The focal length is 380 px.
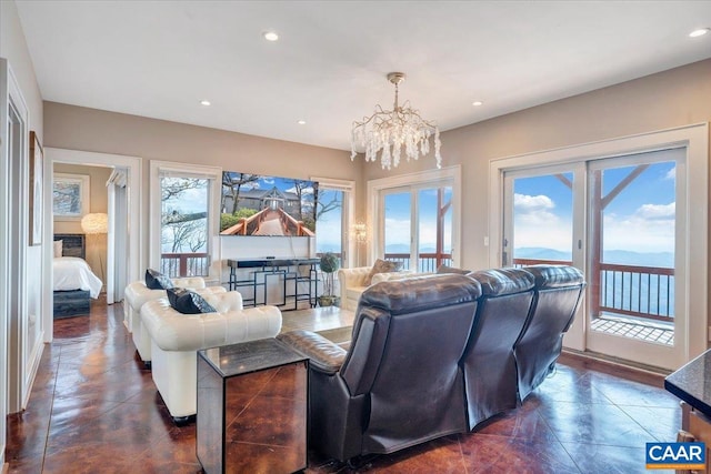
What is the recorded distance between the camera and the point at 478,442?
2275mm

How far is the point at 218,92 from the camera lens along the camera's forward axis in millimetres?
4027

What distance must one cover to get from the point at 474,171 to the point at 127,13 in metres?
4.05

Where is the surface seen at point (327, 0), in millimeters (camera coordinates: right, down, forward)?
(-183, -1525, 2447)

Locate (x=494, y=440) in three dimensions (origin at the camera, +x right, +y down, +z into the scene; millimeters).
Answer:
(846, 1233, 2303)

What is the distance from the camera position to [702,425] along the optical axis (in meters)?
0.84

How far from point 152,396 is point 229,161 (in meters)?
3.55

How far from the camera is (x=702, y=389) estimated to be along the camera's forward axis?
0.90 metres

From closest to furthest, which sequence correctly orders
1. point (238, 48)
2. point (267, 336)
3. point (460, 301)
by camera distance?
point (460, 301)
point (267, 336)
point (238, 48)

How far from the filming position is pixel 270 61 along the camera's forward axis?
10.8 ft

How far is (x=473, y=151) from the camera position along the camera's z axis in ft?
16.6

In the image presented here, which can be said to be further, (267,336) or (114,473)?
(267,336)

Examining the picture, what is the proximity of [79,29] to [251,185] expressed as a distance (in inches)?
119

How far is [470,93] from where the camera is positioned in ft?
13.2

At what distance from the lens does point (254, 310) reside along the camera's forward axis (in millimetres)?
2572

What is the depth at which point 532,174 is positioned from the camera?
14.8 feet

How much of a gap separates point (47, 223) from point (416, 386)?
4490 mm

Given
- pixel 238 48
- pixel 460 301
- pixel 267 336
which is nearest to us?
pixel 460 301

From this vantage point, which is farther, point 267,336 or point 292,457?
point 267,336

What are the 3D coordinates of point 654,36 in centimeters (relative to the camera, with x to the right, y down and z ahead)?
(223, -150, 283)

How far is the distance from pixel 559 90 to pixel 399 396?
355 cm

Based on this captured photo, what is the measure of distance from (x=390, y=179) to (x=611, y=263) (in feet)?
11.2

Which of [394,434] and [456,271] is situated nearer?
[394,434]
